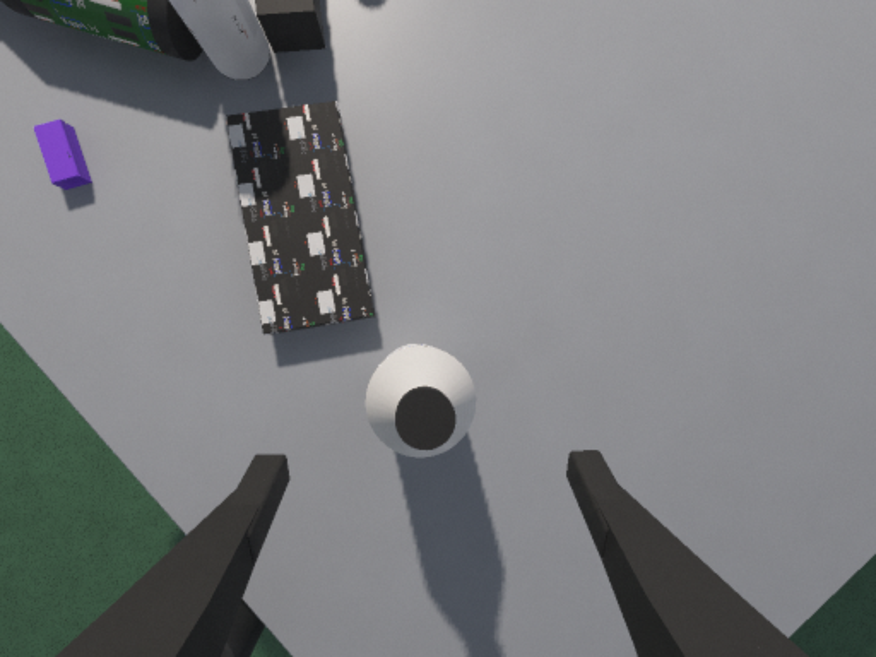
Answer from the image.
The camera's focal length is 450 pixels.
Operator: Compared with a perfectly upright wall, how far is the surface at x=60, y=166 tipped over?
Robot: 90°
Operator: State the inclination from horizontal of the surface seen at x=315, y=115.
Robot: 0°
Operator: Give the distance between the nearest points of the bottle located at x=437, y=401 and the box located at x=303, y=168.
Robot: 0.035 m
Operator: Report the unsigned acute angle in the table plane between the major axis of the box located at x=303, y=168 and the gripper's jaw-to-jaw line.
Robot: 80°
